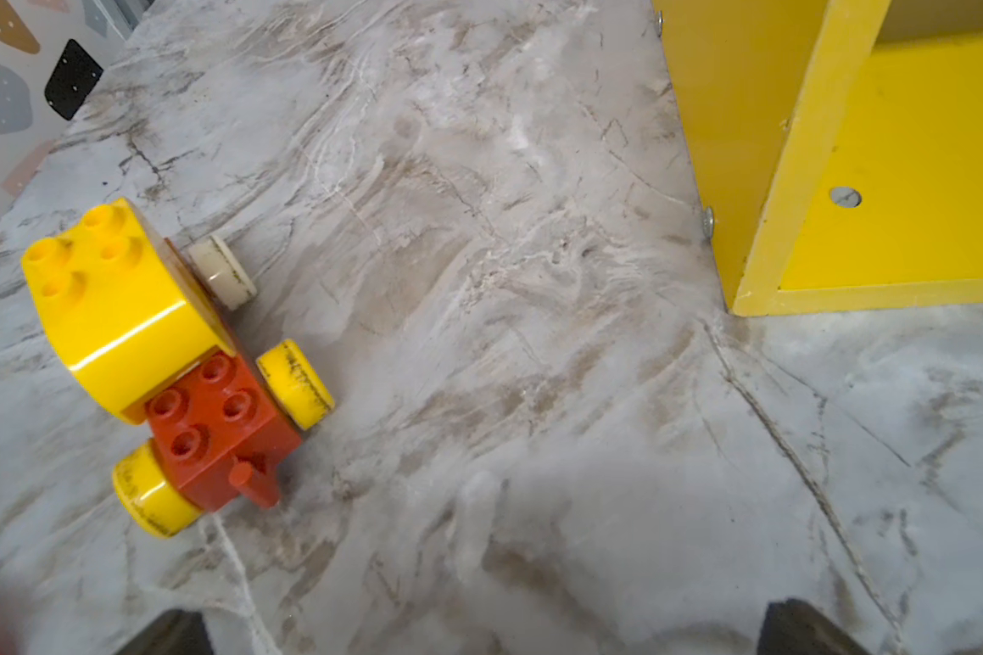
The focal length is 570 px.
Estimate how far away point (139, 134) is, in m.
0.314
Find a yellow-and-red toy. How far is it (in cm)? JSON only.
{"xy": [131, 301], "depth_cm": 14.8}
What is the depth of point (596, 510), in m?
0.162
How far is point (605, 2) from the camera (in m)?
0.310
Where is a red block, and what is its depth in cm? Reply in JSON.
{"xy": [221, 432], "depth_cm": 16.2}
